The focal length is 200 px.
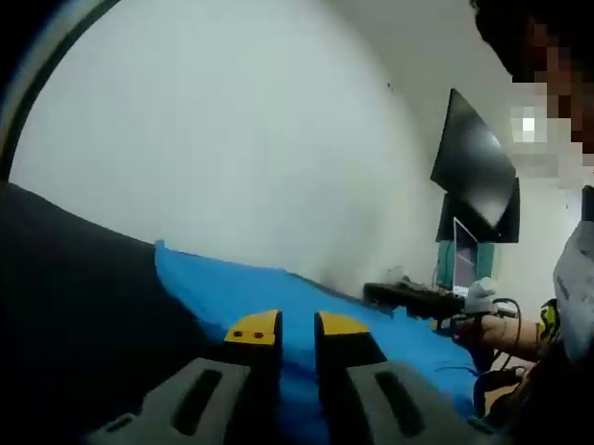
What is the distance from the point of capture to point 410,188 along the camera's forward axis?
5.234 feet

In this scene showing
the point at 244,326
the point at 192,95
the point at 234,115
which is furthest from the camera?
the point at 234,115

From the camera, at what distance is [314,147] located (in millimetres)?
834

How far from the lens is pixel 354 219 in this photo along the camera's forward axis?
108.1 centimetres

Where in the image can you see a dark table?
(78, 298)

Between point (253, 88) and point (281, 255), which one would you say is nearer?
point (253, 88)

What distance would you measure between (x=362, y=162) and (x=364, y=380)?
3.775 ft

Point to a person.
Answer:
(578, 279)

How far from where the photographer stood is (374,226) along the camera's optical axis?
4.075 ft

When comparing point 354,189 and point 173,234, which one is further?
point 354,189

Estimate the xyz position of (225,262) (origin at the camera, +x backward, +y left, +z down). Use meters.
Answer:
(-0.578, 0.215, 0.121)

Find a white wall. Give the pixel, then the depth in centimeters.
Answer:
(232,115), 58.3 centimeters

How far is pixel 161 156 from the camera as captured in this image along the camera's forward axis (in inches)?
18.29

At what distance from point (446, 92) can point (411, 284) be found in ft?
5.630

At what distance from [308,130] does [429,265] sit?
2.394 m

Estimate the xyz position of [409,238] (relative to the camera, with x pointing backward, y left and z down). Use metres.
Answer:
(-1.712, -1.064, 0.155)

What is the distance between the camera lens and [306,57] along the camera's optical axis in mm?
720

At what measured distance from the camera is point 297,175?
795 millimetres

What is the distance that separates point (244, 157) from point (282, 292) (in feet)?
1.474

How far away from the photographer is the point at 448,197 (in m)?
1.077
